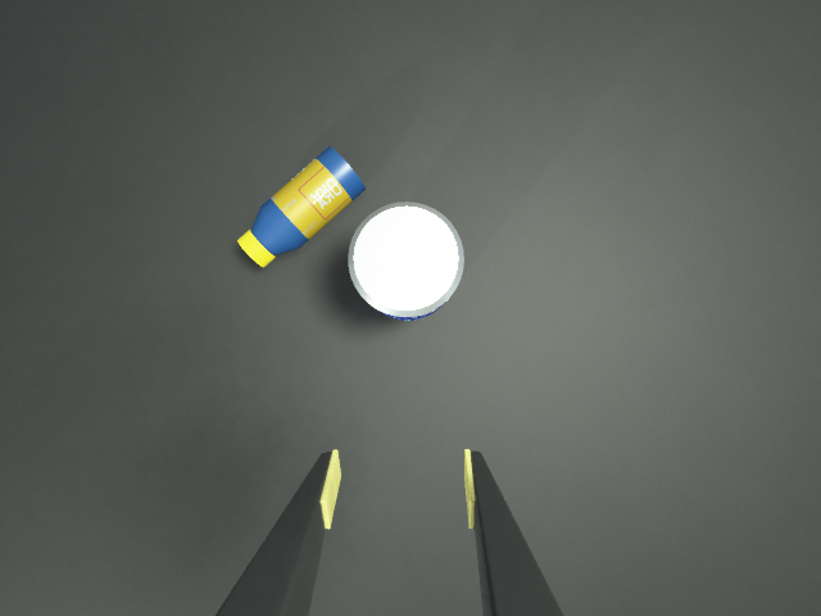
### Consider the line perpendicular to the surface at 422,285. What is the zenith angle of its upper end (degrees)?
0

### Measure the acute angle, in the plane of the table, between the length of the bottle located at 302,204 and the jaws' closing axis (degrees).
41

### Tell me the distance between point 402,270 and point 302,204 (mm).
120

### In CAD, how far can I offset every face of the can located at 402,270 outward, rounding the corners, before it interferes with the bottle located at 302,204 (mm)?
40

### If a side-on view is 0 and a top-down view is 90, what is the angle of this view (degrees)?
87

